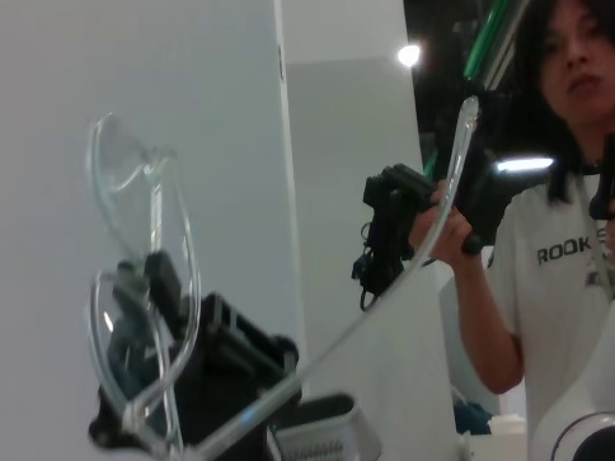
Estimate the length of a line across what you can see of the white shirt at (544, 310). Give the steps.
Real size: about 15.2 cm
Edges: (504, 320), (605, 295)
Size in pixels = sqrt((605 - 504)^2 + (320 - 295)^2) = 104 px
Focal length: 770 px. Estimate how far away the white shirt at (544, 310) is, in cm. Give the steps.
Depth = focal length * real size / size in pixels = 770 * 15.2 / 104 = 112.5 cm
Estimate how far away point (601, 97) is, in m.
1.12
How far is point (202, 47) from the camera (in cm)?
91.9
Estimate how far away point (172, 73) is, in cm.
91.0
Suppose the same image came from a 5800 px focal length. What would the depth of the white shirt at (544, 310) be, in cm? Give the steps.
Depth = focal length * real size / size in pixels = 5800 * 15.2 / 104 = 847.7 cm
